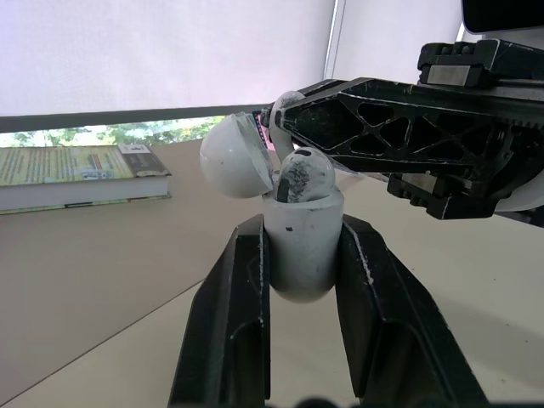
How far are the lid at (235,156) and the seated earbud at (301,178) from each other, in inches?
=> 0.6 in
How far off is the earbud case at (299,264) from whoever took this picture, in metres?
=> 0.080 m
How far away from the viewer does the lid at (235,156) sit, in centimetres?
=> 7.7 cm
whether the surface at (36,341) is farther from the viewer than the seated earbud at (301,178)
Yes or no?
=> yes
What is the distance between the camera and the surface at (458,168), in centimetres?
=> 11.1 cm
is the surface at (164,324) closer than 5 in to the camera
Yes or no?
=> no
